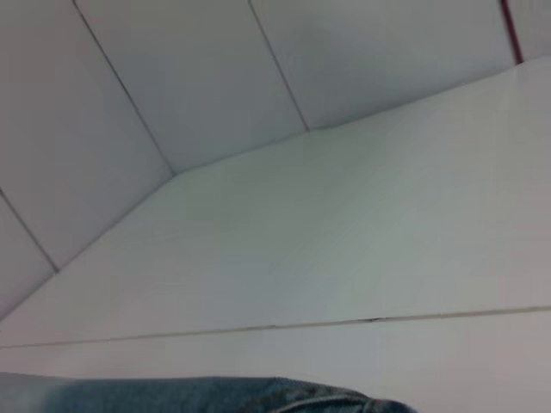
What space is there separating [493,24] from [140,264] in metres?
0.655

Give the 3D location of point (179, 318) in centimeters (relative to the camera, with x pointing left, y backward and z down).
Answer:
(11.9, -61.4, 13.1)

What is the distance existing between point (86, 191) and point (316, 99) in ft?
1.567

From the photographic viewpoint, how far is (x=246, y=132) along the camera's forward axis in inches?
41.12

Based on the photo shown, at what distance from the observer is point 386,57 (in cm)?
85.3

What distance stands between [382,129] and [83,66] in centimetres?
59.1

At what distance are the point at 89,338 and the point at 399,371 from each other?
0.458 metres

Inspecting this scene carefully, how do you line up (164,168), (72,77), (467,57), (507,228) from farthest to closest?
(164,168) > (72,77) > (467,57) > (507,228)

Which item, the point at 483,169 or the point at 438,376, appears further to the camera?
the point at 483,169

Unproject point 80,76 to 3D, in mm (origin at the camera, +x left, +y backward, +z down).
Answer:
(387, -1015, -255)

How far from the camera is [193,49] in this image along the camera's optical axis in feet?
3.220

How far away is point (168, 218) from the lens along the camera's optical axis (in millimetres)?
1010

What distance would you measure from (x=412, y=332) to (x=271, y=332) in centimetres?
14.6

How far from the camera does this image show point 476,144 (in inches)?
25.80

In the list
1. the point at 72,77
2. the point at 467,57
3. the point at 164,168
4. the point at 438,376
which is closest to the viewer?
the point at 438,376

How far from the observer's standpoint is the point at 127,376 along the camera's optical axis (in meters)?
0.549

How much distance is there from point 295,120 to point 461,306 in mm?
640

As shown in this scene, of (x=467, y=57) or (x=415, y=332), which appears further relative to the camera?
(x=467, y=57)

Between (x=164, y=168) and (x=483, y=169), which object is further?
(x=164, y=168)

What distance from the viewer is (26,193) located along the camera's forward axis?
92.3cm

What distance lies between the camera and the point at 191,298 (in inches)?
25.61

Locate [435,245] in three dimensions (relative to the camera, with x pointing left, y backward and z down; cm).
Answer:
(-14.7, -50.0, 3.6)

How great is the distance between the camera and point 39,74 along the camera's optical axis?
0.949 meters
